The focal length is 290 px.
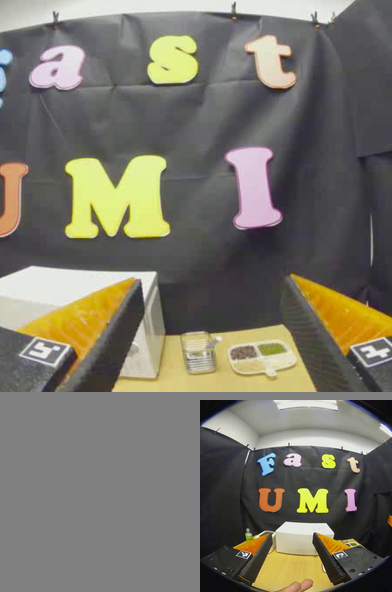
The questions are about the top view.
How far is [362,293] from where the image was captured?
89.8 cm

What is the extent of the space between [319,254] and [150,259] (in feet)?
1.89

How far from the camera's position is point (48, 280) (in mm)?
689

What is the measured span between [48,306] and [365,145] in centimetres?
109.2

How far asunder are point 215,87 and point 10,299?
96.8 centimetres

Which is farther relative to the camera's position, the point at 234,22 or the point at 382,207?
the point at 234,22

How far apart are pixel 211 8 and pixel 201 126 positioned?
29.70 inches

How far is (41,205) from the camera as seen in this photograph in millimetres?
862

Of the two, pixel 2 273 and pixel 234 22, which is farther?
pixel 234 22

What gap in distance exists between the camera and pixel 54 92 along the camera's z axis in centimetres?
88.9

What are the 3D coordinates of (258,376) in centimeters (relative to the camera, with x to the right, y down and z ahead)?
(13.9, 48.5, 52.1)

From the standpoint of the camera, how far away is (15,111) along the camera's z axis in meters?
0.85

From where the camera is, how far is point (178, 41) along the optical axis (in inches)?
36.80

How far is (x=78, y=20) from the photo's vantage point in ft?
2.99

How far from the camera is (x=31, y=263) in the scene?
83.6 cm

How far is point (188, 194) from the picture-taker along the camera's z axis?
0.91 m

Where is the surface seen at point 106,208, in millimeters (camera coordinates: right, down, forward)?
(-293, 53, 888)

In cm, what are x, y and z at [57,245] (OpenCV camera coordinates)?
(-46.5, 19.7, 86.0)

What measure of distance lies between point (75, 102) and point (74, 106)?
0.052 ft

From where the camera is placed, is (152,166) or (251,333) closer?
(251,333)

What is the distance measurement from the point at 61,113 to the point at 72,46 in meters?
0.34
